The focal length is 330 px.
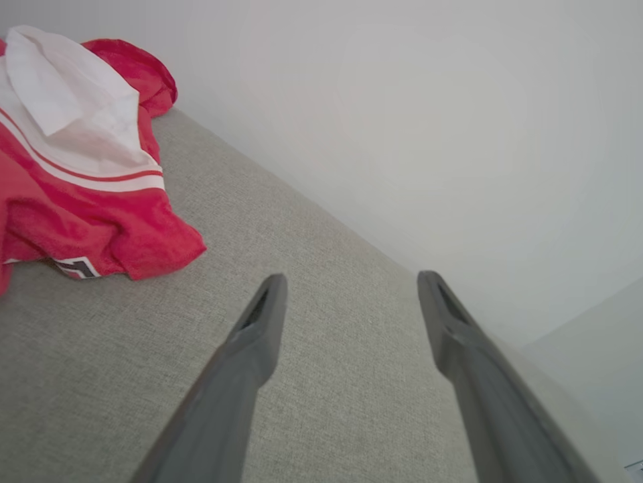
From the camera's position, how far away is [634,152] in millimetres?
490

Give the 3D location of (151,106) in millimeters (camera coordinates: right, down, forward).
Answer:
(-182, -145, 369)

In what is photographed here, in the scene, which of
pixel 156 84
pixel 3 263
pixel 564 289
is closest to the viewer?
pixel 3 263

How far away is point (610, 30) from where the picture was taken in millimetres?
402

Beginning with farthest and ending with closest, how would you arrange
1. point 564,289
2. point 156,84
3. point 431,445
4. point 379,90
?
point 564,289
point 379,90
point 156,84
point 431,445

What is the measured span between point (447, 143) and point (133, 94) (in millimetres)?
444

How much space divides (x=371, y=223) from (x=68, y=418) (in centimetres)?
53.0

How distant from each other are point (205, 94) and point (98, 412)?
499 mm

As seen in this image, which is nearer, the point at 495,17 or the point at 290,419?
the point at 290,419

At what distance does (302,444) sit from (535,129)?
1.785 feet

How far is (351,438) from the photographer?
233mm

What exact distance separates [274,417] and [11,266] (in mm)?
168

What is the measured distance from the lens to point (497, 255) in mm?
639

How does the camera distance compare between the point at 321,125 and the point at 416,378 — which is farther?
the point at 321,125

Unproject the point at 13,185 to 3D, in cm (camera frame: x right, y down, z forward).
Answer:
(-14.1, -2.6, 15.9)

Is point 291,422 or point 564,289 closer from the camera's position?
point 291,422

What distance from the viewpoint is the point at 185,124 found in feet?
1.319

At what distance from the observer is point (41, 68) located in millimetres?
227

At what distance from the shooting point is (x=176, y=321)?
0.728 ft

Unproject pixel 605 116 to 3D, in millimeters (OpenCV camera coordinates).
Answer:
(446, -197, 466)

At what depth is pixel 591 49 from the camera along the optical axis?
419 mm

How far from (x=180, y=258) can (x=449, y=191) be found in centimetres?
49.0

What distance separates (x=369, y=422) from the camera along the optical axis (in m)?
0.247
